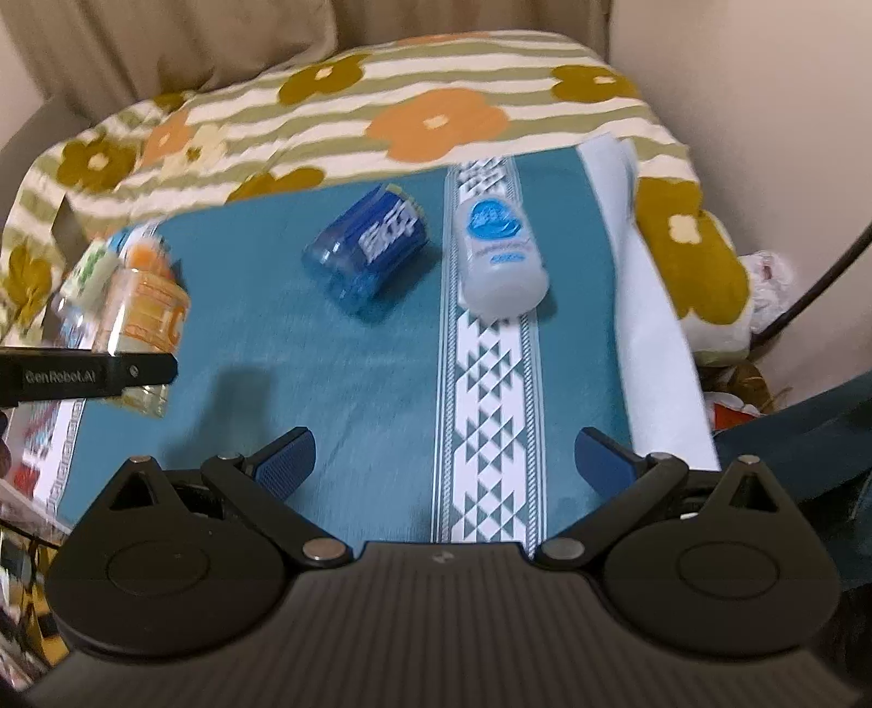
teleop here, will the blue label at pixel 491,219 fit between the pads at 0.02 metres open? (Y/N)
N

